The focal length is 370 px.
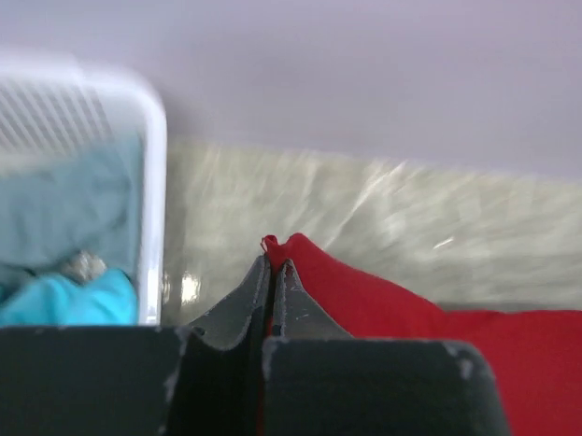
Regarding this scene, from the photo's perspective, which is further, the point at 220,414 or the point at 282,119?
the point at 282,119

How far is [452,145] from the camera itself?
0.383 meters

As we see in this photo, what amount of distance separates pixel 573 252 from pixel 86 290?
56.0 cm

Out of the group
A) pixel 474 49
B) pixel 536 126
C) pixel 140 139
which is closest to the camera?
pixel 474 49

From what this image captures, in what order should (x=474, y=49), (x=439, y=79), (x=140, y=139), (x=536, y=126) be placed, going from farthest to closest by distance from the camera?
(x=536, y=126), (x=140, y=139), (x=439, y=79), (x=474, y=49)

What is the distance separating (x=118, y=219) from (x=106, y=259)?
3.6cm

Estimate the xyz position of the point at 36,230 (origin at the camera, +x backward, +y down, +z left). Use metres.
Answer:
(-0.300, 0.010, 0.210)

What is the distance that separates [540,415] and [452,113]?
32.3 cm

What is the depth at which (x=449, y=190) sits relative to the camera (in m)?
0.443

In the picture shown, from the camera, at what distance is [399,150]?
0.402m

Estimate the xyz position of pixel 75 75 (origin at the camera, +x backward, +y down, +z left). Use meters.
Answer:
(-0.263, -0.103, 0.156)

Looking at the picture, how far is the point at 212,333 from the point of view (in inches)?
2.89

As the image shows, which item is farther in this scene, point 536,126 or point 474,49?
point 536,126

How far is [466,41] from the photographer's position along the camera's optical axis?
0.226 m

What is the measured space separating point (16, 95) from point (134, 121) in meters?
0.083

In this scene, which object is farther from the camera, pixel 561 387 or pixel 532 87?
pixel 561 387

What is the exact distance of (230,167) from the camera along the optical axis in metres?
0.389

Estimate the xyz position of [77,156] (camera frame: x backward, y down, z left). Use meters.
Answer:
(-0.329, -0.056, 0.193)

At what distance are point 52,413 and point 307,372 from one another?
0.021 meters

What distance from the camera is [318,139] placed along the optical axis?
381 mm

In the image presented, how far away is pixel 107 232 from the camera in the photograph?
0.319 metres

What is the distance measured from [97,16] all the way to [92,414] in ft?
0.827

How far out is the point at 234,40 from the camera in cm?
23.4
